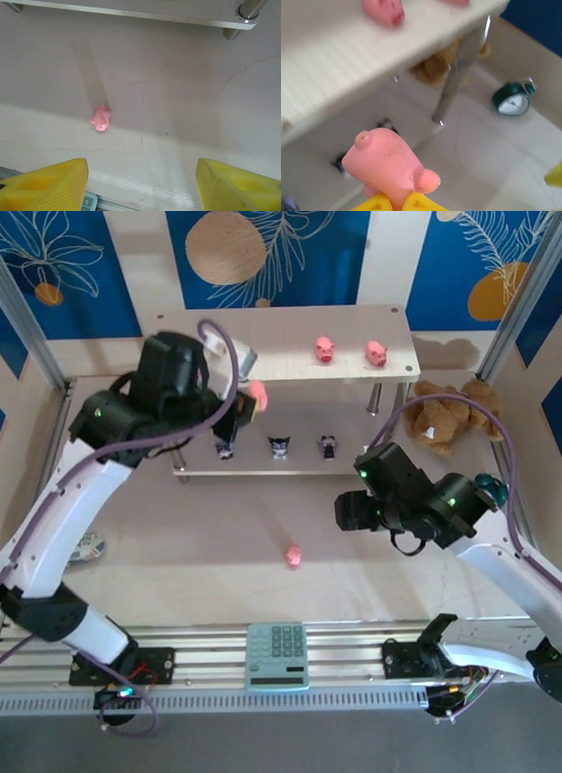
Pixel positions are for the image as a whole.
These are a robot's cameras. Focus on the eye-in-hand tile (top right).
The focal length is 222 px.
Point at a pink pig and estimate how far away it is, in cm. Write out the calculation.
Pixel: (388, 170)
Endpoints: (355, 137), (410, 193)
Size in the image = sqrt((410 - 355)^2 + (193 - 137)^2) = 78 px
Actual size: about 3.1 cm
Depth = focal length * actual size / size in the image = 222 * 3.1 / 78 = 8.8 cm
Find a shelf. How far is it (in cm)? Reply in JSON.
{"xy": [282, 74], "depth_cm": 17.7}
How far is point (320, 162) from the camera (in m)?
0.43
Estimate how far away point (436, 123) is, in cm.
50.8
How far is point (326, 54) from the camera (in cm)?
19.4
